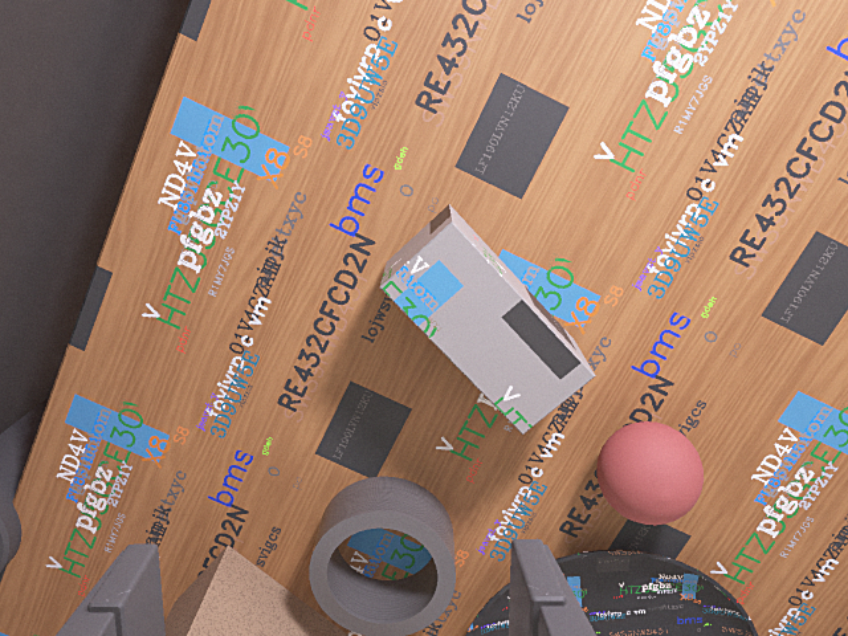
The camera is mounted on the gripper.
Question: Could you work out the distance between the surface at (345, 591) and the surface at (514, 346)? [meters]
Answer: 0.23

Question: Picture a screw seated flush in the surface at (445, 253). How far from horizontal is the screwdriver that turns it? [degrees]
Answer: 90

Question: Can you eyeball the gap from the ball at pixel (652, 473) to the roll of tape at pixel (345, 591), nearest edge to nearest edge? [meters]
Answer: 0.11

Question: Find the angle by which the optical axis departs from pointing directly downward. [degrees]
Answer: 17

